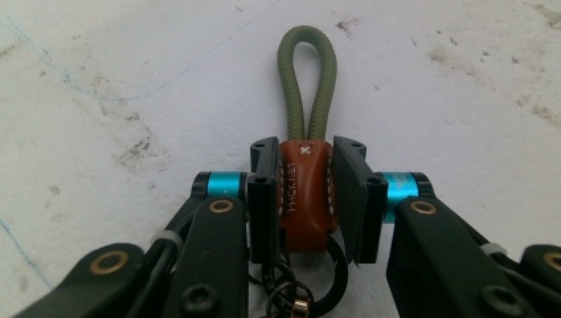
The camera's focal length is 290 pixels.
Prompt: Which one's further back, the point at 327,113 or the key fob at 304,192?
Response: the point at 327,113

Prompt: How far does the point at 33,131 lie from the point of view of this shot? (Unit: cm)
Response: 12.4 cm

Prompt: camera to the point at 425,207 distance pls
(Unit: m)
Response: 0.072 m

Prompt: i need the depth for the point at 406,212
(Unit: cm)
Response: 6.9 cm

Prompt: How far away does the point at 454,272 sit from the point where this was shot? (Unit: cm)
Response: 5.2 cm

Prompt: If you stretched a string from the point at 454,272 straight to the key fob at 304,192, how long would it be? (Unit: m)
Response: 0.046 m

